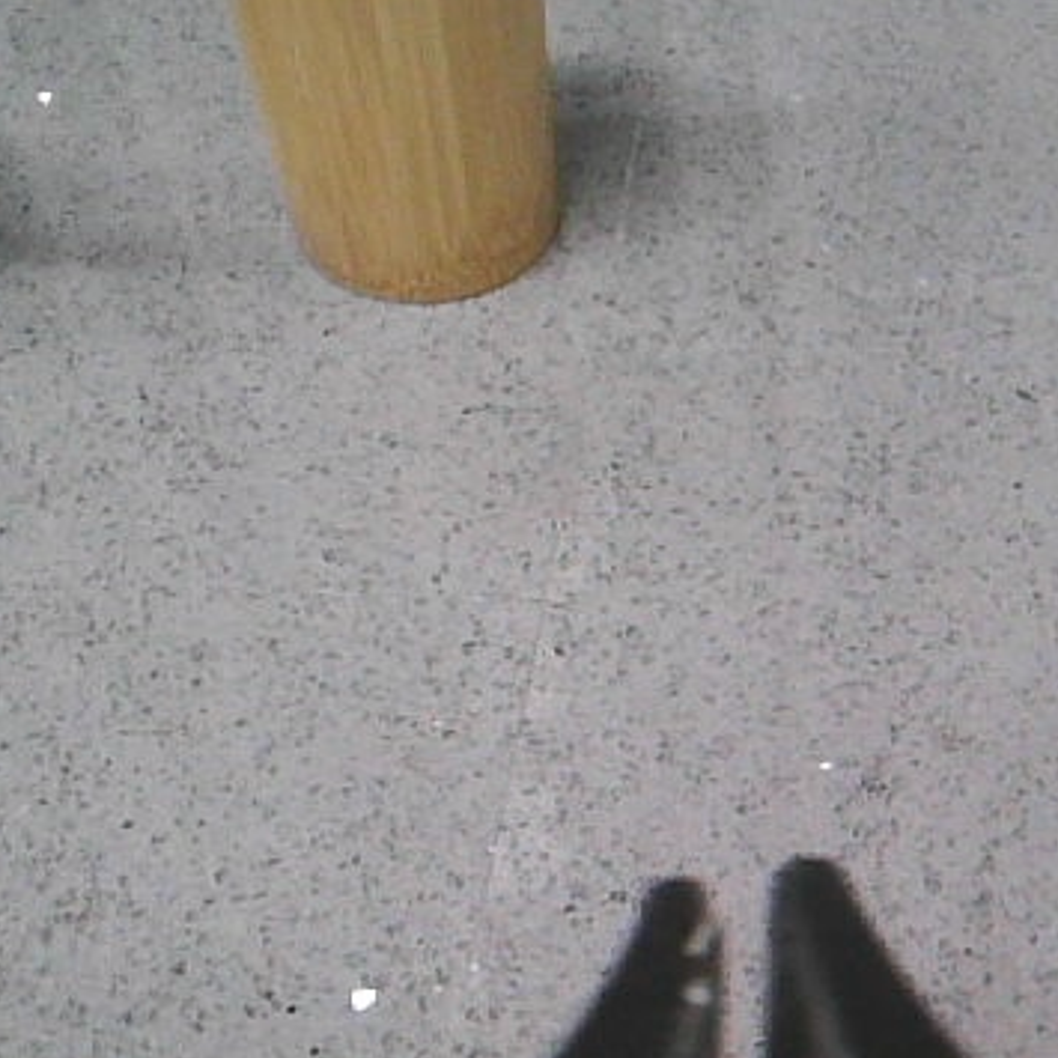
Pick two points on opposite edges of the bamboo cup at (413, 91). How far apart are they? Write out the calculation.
Real size ~ 7.5 cm
Opposite edges: (263, 105), (548, 80)
Size in the image = sqrt((548 - 263)**2 + (105 - 80)**2) = 286 px
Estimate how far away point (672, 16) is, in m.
0.514
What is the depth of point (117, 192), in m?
0.446
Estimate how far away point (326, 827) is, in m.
0.325
